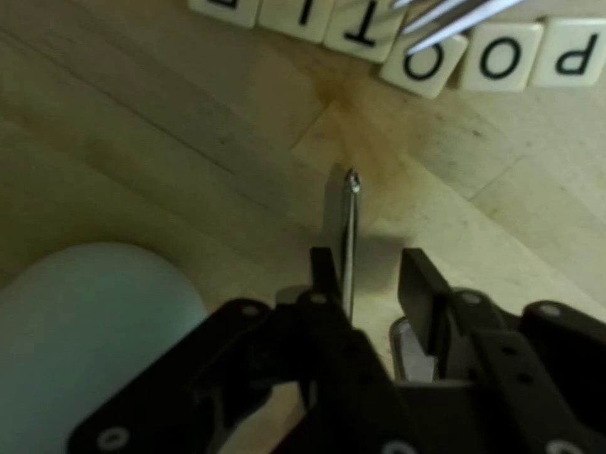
the surface at <113, 26> depth estimate:
128 mm
closest between the surface at <442, 427> and the surface at <404, 303>:
the surface at <442, 427>
the surface at <411, 251> → the surface at <519, 359> length:
70 mm
which nearer the surface at <411, 251> or the surface at <519, 359>:
the surface at <519, 359>
estimated depth of the surface at <242, 69>:
136 mm
